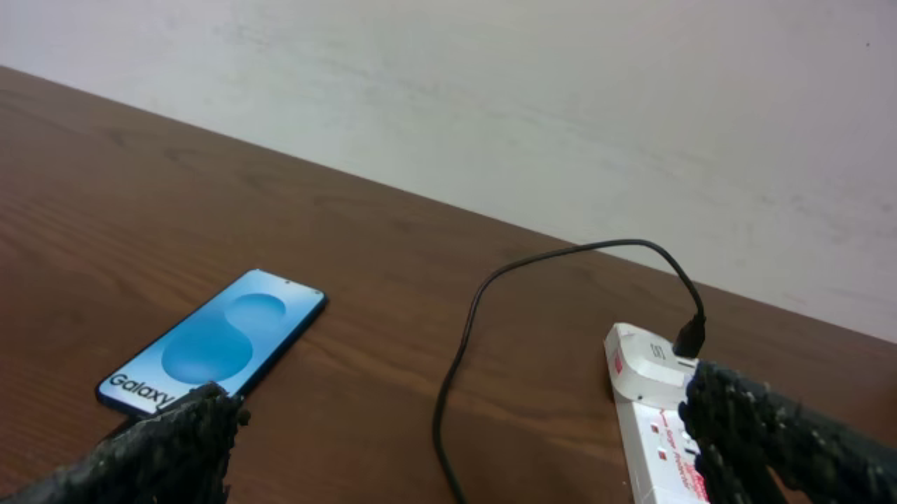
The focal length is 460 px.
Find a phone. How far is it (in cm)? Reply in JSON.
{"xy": [222, 347], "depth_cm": 30.8}
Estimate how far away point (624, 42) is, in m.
0.511
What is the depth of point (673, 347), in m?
0.344
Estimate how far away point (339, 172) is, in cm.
62.5
